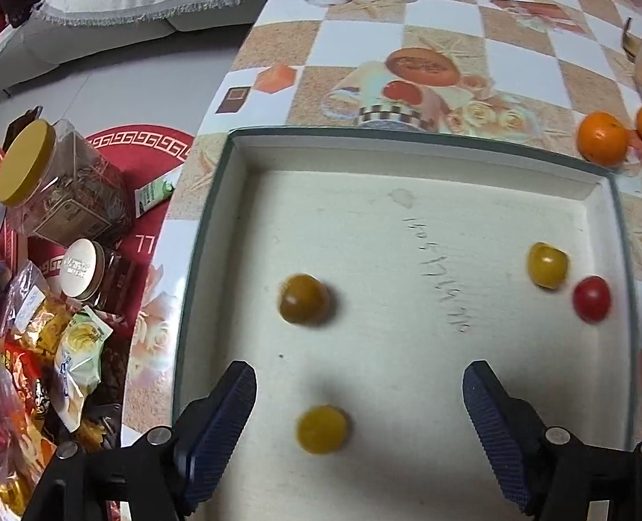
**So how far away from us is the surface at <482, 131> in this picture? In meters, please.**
0.190 m

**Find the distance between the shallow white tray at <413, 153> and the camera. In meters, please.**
0.165 m

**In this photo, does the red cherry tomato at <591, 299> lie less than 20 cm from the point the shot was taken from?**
yep

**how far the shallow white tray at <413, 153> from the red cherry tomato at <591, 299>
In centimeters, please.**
11.8 cm

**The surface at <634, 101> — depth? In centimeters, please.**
18.6 cm

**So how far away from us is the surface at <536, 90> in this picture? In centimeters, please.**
19.7 cm

